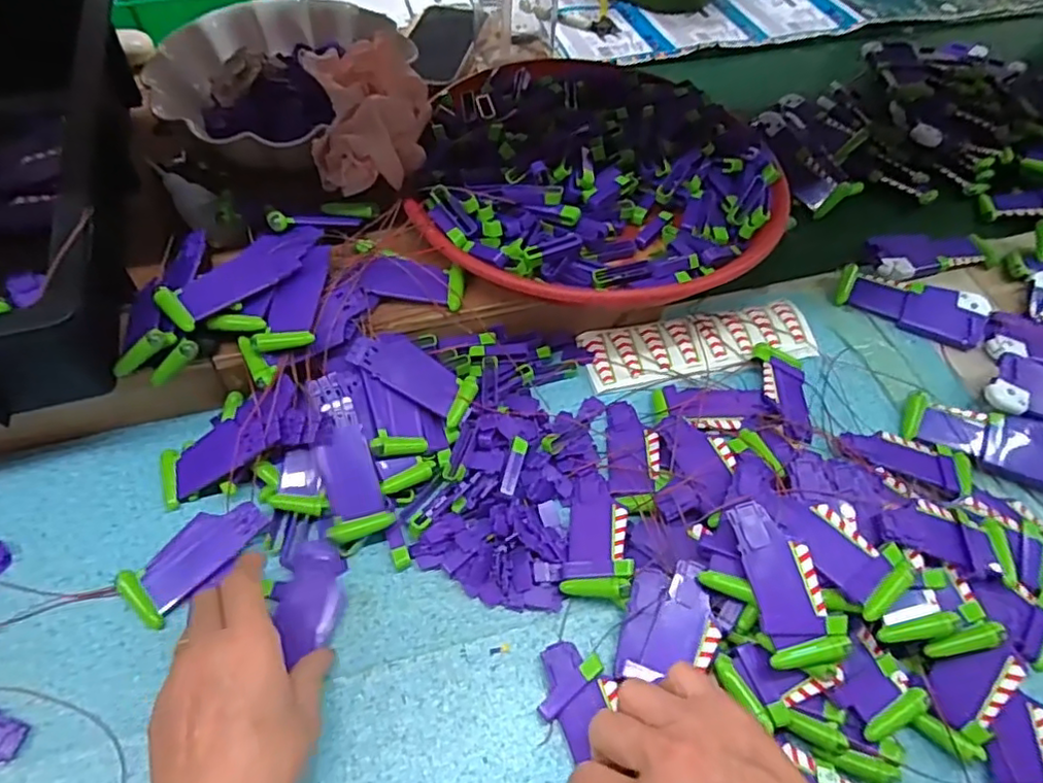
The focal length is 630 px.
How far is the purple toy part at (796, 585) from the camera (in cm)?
35.7
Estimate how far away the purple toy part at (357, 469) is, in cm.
41.2
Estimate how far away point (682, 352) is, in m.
0.52
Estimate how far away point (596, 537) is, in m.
0.41
